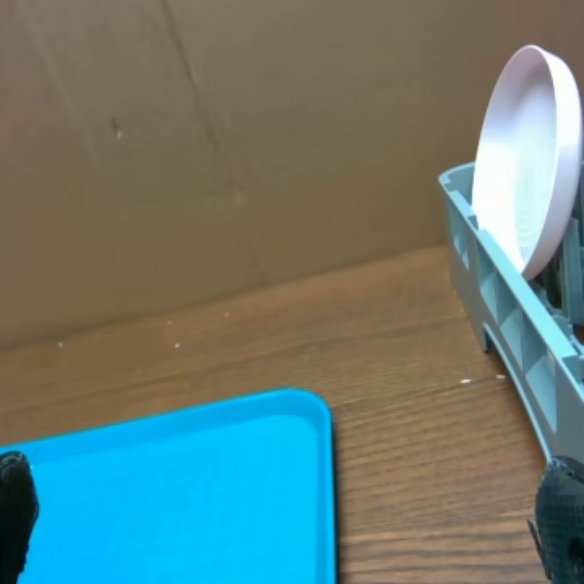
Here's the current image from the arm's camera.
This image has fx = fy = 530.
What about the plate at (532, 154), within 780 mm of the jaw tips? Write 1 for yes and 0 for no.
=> 1
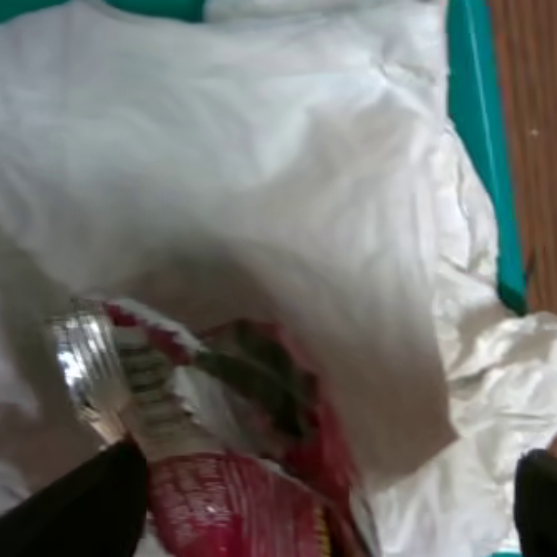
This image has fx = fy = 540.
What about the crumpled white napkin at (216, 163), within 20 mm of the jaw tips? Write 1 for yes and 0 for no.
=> 0
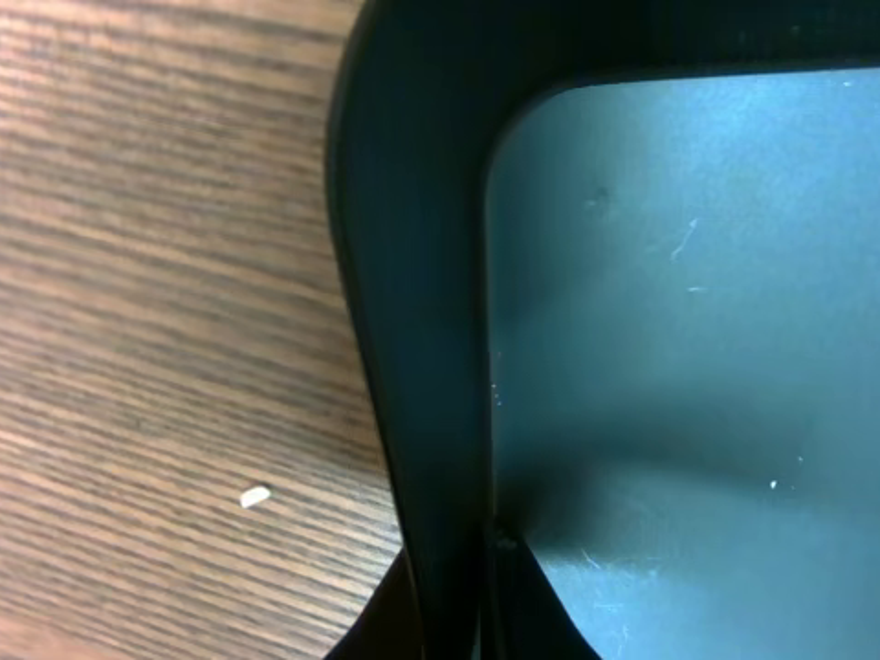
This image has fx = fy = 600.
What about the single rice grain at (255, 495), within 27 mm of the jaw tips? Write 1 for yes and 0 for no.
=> 0
